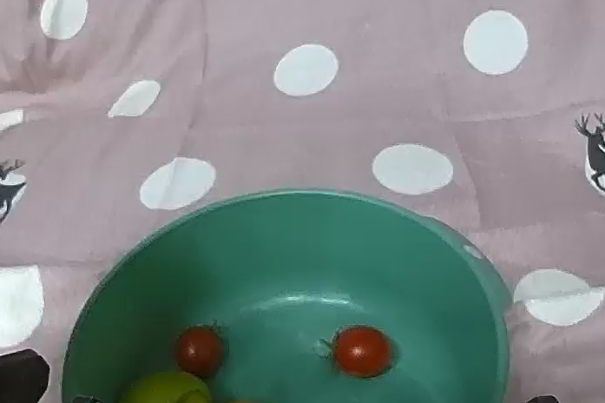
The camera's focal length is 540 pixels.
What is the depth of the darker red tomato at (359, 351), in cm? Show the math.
True span ≈ 3.3 cm
Endpoints: (332, 351), (391, 351)
Apparent span = 391 - 332 = 59 px
Depth = focal length · true span / apparent span = 540 · 3.3 / 59 = 30.2 cm
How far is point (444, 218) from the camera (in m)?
0.395
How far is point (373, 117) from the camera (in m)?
0.502
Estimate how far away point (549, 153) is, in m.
0.461
